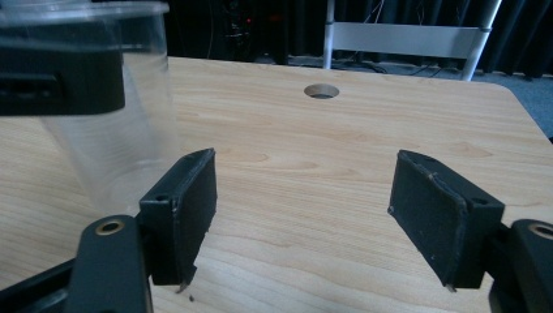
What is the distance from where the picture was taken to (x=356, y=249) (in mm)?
201

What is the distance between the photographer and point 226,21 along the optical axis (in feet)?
5.361

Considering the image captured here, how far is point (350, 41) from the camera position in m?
1.585

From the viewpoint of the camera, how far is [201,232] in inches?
3.41

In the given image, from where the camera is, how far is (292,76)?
452 millimetres

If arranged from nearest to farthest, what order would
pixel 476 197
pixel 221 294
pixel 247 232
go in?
pixel 476 197
pixel 221 294
pixel 247 232

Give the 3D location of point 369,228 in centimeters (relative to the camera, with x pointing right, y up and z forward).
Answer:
(7.1, -5.5, 21.4)

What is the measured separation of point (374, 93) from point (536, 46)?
6.562ft

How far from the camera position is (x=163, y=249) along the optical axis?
0.070 meters

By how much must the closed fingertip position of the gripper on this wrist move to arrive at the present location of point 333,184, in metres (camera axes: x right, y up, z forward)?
(0.042, -0.019, 0.141)

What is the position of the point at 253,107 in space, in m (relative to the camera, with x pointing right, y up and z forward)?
(-0.029, 0.064, 0.373)

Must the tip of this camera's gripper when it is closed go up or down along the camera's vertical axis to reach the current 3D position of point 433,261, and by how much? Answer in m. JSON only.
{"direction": "down", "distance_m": 0.023}

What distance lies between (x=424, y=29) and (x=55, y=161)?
5.419 feet

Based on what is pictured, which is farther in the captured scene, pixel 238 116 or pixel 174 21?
pixel 174 21

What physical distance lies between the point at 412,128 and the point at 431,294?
19.6cm

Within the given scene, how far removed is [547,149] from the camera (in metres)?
0.282

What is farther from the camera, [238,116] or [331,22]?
[331,22]

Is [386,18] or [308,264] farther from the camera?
[386,18]

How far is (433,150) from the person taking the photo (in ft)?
0.941

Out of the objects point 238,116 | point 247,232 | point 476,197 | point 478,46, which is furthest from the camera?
point 478,46

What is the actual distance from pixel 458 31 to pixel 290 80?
139.8 centimetres

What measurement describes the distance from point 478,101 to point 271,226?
32.7cm

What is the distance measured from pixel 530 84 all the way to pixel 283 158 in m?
2.163

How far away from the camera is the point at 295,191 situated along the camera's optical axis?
24.8 cm

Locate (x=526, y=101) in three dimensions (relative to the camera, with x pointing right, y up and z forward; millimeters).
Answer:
(1383, 304, 1555)

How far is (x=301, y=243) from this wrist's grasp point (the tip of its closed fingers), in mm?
111

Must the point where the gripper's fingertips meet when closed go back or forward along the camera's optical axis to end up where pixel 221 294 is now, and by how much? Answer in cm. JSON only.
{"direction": "forward", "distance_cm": 6.6}
